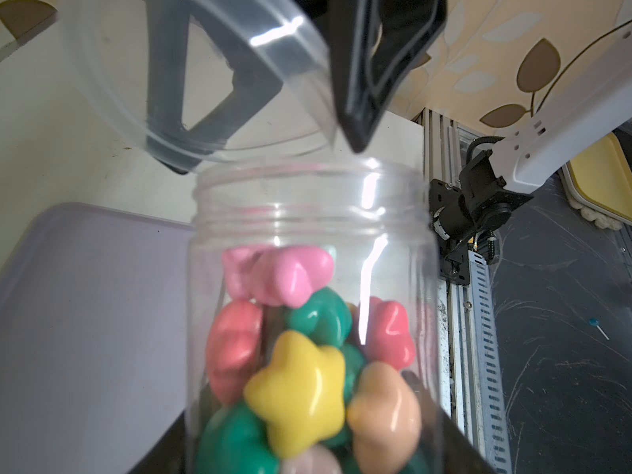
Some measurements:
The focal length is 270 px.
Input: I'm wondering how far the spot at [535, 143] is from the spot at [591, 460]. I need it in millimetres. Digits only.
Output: 425
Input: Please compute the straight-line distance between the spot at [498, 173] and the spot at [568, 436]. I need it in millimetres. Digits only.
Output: 369
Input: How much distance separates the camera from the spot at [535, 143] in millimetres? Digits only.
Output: 313
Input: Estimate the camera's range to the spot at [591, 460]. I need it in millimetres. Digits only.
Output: 378
